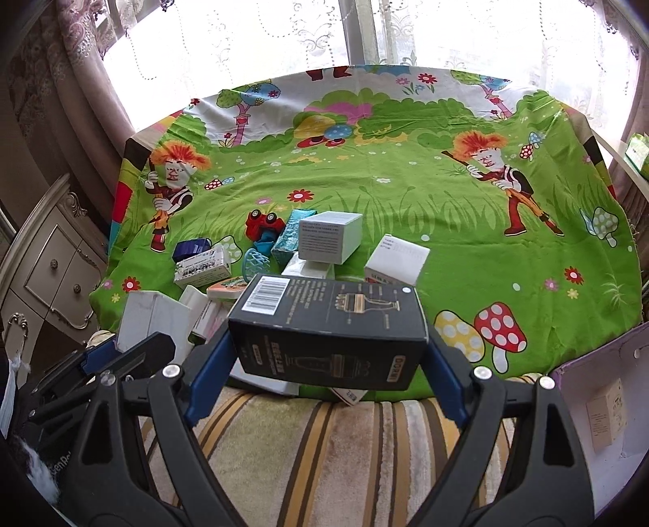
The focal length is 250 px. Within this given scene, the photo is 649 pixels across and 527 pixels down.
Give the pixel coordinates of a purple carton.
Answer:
(573, 380)

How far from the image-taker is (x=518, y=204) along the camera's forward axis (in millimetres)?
284

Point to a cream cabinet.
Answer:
(53, 268)

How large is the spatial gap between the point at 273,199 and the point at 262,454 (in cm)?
33.1

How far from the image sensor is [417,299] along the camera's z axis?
10.9 cm

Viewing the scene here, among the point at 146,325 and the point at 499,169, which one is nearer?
the point at 146,325

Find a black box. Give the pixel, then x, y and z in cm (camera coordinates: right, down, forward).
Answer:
(331, 328), at (0.1, 2.9, 9.2)

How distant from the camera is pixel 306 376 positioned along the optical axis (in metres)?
0.103

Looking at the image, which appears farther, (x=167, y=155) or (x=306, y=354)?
(x=167, y=155)

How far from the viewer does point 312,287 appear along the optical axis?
0.116 metres

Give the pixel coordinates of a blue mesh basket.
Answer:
(256, 262)

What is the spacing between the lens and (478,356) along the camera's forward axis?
18.1 cm

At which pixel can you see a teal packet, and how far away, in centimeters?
(290,237), 26.9 centimeters

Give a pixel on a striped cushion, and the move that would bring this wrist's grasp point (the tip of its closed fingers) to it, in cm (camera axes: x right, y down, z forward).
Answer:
[325, 446], offset (-0.3, 7.9, -1.4)

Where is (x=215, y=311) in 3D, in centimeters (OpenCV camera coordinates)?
(-10.6, 5.6, 21.3)

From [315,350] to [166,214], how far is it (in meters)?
0.419

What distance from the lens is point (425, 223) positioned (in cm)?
28.8

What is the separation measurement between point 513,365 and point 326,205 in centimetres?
29.7

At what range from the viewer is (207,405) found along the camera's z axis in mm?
69

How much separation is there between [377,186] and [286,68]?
1.424ft

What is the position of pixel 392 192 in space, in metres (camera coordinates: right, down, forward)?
(0.090, -0.083, 0.335)

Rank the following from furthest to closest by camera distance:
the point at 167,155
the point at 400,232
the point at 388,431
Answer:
the point at 167,155
the point at 400,232
the point at 388,431

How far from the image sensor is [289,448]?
0.372 ft
